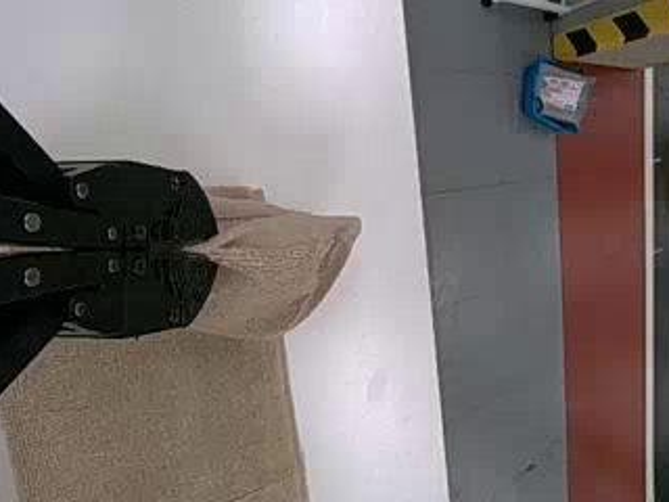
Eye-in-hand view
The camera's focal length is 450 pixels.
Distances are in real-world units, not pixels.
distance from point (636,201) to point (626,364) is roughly 88 centimetres
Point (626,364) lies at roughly 232 centimetres from the camera.
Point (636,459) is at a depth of 247 centimetres.
